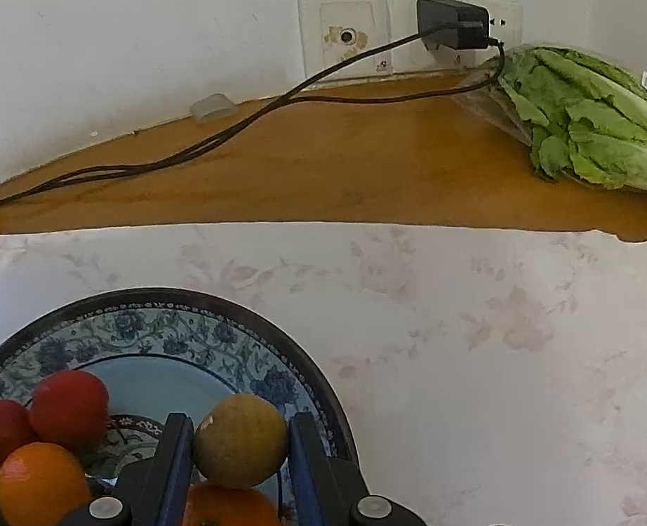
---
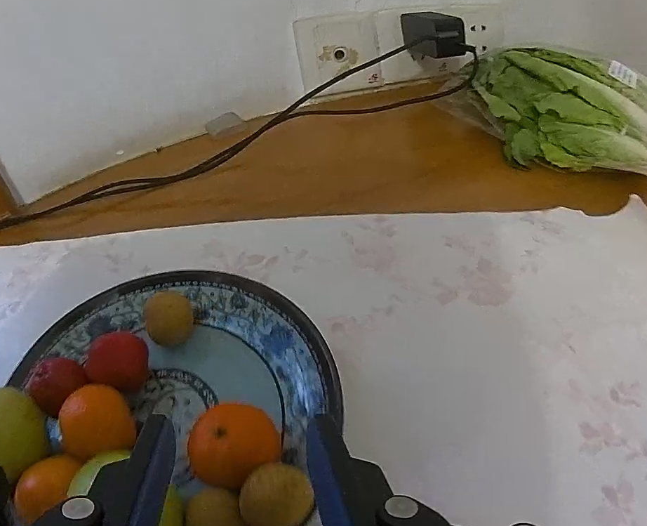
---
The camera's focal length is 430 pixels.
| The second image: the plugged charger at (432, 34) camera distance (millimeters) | 370 |
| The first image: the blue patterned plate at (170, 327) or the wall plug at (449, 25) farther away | wall plug |
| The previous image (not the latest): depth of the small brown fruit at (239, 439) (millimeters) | 103 |
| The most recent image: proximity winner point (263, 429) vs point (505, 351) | point (263, 429) |
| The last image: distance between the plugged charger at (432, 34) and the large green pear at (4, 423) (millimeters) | 444 |
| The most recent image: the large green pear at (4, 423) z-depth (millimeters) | 134 |
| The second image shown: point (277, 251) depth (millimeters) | 268 |
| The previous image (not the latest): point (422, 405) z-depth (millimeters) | 159 |
